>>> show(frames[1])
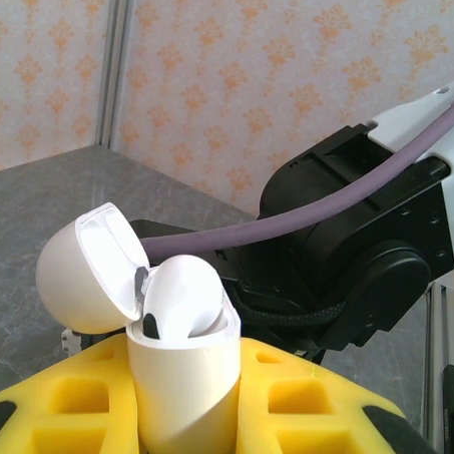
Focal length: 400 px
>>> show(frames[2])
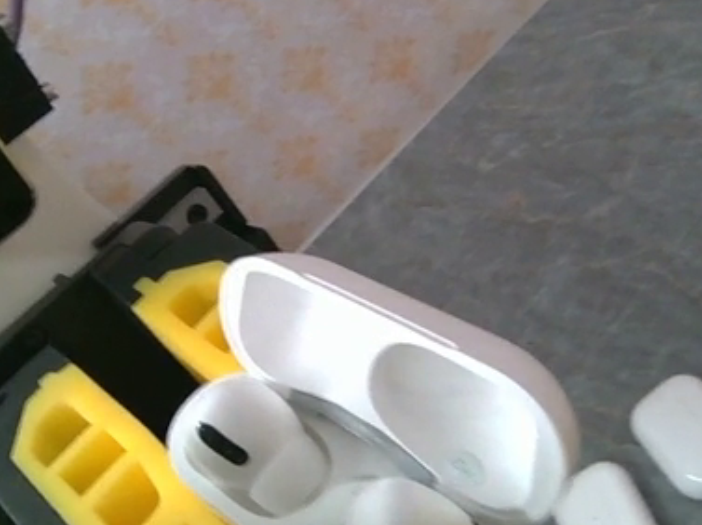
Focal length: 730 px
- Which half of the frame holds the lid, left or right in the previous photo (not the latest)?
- left
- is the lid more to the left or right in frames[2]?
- right
